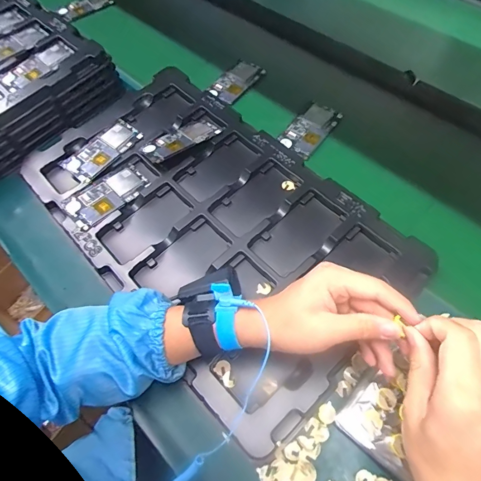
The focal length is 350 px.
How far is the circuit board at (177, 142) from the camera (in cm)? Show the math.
Edges: (146, 156), (215, 123)
Real size ≈ 12.5 cm
Apparent size = √((215 - 146)² + (156 - 123)²) = 76 px
Distance = focal length · real size / apparent size = 350 · 12.5 / 76 = 57.6 cm
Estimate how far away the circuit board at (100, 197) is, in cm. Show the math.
Edges: (71, 219), (140, 172)
Real size ≈ 12.6 cm
Apparent size = √((140 - 71)² + (219 - 172)²) = 83 px
Distance = focal length · real size / apparent size = 350 · 12.6 / 83 = 53.1 cm
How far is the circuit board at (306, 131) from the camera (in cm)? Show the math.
Edges: (328, 107), (291, 150)
Real size ≈ 9.4 cm
Apparent size = √((328 - 291)² + (150 - 107)²) = 57 px
Distance = focal length · real size / apparent size = 350 · 9.4 / 57 = 57.7 cm
